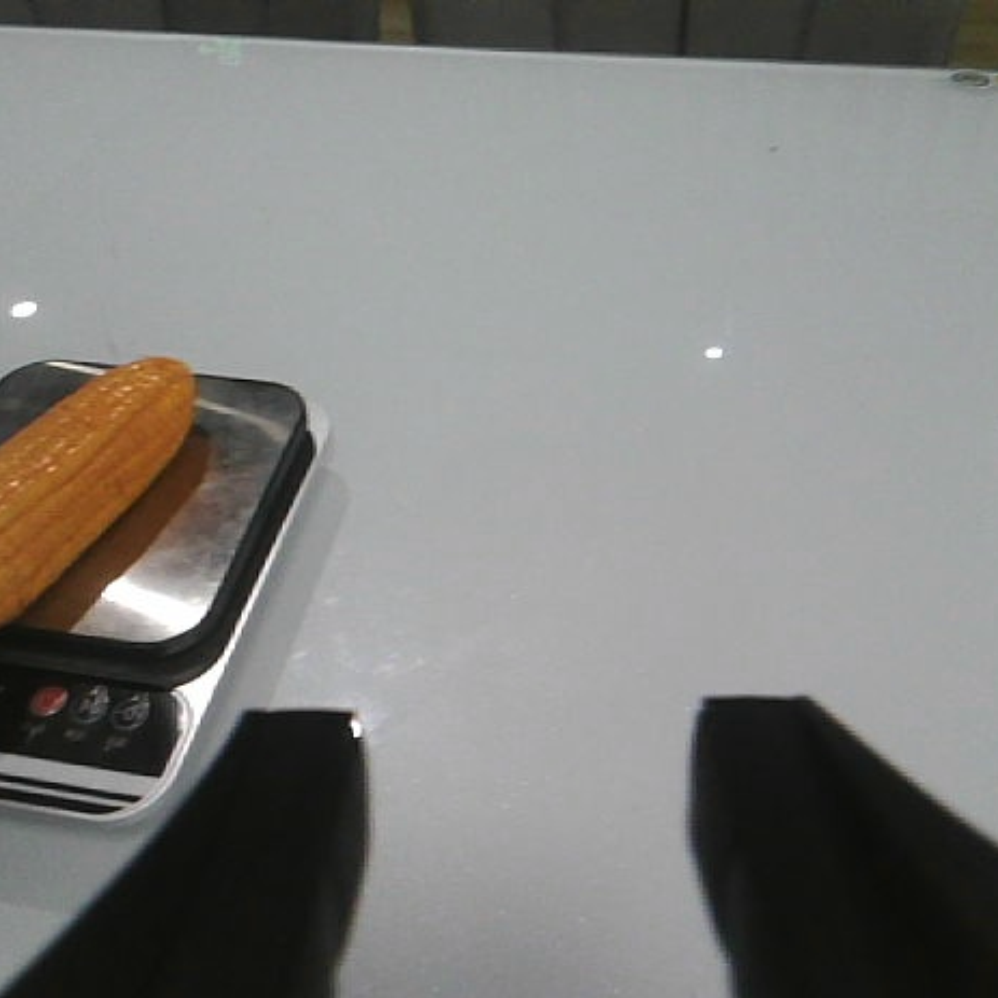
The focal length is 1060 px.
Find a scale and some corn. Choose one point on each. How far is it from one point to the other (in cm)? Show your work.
Scale: pixel (67, 712), depth ≈ 35.2 cm
Corn: pixel (1, 533), depth ≈ 34.4 cm
Gap in the image plane ≈ 6.2 cm
Depth gap = 35.2 - 34.4 = 0.8 cm
Total distance = √(gap in the image plane² + depth gap²) = √(6.2² + 0.8²) = 6.3 cm
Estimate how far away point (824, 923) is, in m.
0.083
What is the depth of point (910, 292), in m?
0.554
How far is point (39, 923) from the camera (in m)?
0.325
